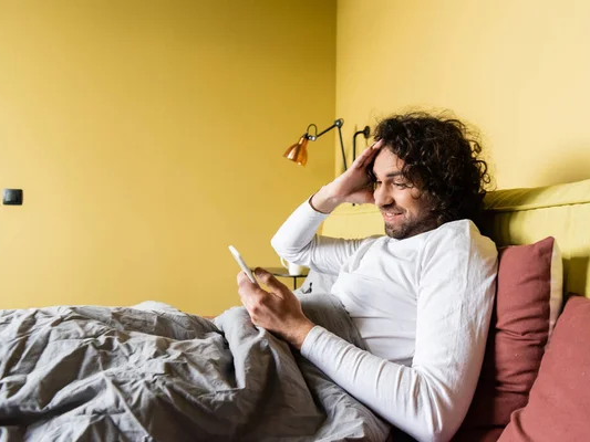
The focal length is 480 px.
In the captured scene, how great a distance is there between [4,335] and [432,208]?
860mm

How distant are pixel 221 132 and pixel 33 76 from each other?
102 centimetres

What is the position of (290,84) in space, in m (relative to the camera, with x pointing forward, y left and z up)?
(2.86, 0.03, 0.82)

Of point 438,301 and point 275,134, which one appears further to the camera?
point 275,134

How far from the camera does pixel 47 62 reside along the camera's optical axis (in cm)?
258

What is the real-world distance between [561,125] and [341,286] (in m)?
0.61

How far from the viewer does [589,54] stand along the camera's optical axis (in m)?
0.96

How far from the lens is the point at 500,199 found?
1.06 meters

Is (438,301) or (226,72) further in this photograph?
(226,72)

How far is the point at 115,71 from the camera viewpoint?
8.71 ft

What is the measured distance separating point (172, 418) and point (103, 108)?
2.35 m

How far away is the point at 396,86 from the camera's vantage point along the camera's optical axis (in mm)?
1988

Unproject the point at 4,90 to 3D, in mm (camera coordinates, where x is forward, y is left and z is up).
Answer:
(2533, 1518, 687)

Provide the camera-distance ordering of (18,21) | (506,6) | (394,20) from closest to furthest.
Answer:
(506,6), (394,20), (18,21)

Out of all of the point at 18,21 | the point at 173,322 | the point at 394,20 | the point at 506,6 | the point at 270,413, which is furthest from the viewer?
the point at 18,21

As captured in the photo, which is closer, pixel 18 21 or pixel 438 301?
pixel 438 301

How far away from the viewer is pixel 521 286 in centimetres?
79

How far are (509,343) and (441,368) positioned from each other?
13 cm

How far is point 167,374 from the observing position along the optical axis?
69cm

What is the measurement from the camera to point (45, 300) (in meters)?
2.58

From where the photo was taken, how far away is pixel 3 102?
8.30 ft

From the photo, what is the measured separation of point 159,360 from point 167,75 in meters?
2.30

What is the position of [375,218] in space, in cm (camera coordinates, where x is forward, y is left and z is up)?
(156, -26, 1)
